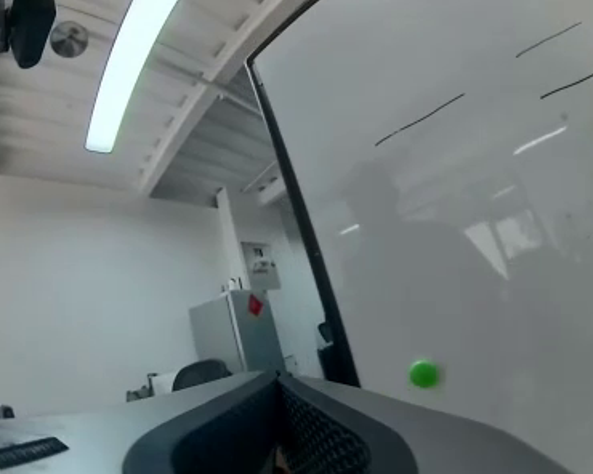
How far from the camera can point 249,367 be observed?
6.177 ft

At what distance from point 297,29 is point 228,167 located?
9.281 feet

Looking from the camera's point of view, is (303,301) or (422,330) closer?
(422,330)

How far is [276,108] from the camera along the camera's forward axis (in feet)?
1.471

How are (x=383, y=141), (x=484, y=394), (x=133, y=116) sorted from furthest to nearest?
1. (x=133, y=116)
2. (x=383, y=141)
3. (x=484, y=394)

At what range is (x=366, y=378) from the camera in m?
0.290

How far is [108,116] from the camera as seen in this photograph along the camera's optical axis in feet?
4.261

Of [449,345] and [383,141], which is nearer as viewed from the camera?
[449,345]

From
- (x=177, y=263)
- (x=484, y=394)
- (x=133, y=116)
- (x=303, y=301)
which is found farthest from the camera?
(x=303, y=301)

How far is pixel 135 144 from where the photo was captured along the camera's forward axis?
2.163 meters

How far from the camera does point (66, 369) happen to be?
4.537ft

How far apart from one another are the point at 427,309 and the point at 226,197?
3304 millimetres

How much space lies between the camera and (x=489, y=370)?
21.2 cm

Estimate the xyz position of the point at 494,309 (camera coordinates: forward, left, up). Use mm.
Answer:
(222, -219, -78)

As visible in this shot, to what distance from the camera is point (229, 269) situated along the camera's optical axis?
3.077m

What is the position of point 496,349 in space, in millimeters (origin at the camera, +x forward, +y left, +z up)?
(213, -223, -122)

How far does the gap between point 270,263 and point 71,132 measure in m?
2.788

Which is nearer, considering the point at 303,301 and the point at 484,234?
the point at 484,234

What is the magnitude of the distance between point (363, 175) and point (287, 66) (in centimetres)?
30.9

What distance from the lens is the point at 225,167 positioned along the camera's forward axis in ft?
10.061

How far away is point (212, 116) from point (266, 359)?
2.466 meters

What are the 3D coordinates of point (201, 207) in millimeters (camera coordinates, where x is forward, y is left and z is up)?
(3208, 1319, 420)

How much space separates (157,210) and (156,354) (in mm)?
1686
